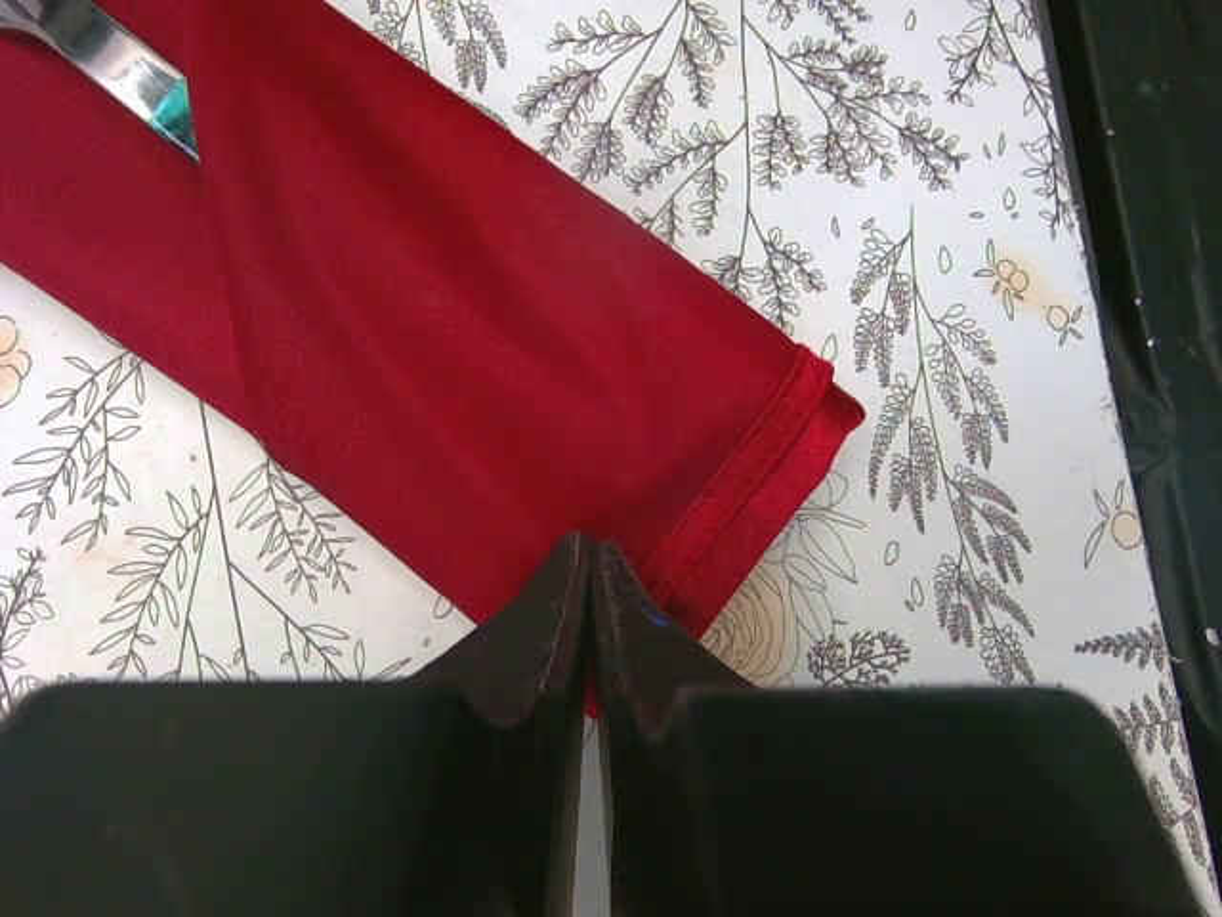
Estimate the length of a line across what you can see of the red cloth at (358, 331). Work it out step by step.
Real size: about 8.2 cm
Opposite edges: (271, 451), (504, 132)
Size in pixels = sqrt((504 - 271)^2 + (451 - 132)^2) = 395 px
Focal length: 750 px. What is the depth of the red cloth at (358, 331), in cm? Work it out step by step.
Distance from the camera = focal length * real size / size in pixels = 750 * 8.2 / 395 = 15.6 cm
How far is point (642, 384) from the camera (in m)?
0.149
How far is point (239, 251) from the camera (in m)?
0.147
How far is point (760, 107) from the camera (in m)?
0.175
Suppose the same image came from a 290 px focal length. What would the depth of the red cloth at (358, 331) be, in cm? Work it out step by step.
Distance from the camera = focal length * real size / size in pixels = 290 * 8.2 / 395 = 6.0 cm
